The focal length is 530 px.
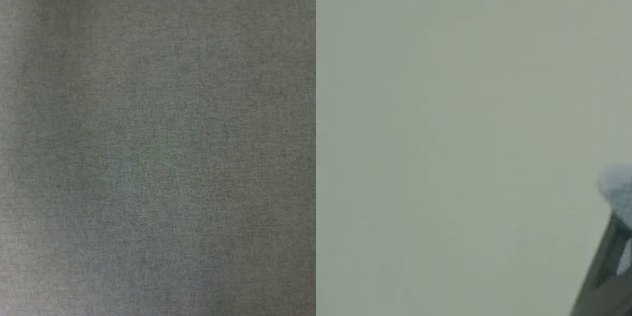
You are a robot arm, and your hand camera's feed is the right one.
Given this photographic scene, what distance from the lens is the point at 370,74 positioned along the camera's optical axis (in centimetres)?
28.9

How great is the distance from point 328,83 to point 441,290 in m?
0.114

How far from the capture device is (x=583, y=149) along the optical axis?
260 millimetres

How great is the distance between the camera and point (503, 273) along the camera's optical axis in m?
0.279

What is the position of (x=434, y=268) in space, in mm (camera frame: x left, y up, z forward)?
(17, -54, 290)

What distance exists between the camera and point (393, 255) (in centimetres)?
29.6

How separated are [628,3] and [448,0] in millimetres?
85

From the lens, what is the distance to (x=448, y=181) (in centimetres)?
28.2

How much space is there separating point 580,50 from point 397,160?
103 millimetres

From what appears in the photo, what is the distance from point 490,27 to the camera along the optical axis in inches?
10.53

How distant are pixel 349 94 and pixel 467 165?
0.216ft

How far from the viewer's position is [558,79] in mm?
260

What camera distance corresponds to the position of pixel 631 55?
0.811 ft

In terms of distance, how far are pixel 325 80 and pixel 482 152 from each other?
83 mm

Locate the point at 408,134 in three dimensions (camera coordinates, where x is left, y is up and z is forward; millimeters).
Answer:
(29, 11, 286)

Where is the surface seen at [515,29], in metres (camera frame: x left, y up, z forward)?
(-0.018, 0.061, 0.264)

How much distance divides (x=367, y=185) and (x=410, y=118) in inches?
1.53

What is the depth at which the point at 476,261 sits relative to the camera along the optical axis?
0.283m
